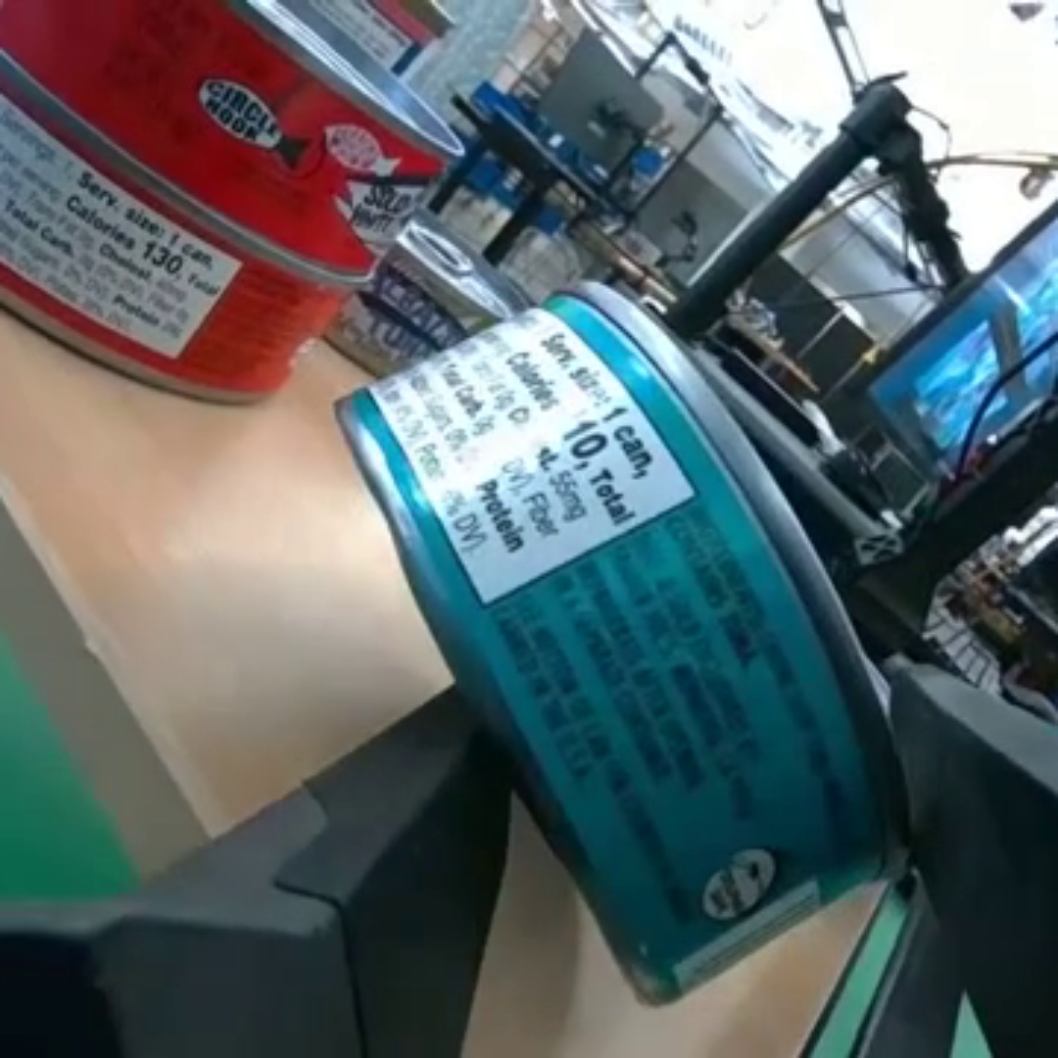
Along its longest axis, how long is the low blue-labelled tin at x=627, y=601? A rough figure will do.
close to 0.07 m
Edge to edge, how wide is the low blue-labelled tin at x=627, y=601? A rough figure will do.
Just about 0.03 m.
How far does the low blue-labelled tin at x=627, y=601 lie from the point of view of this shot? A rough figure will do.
It's about 0.09 m away.
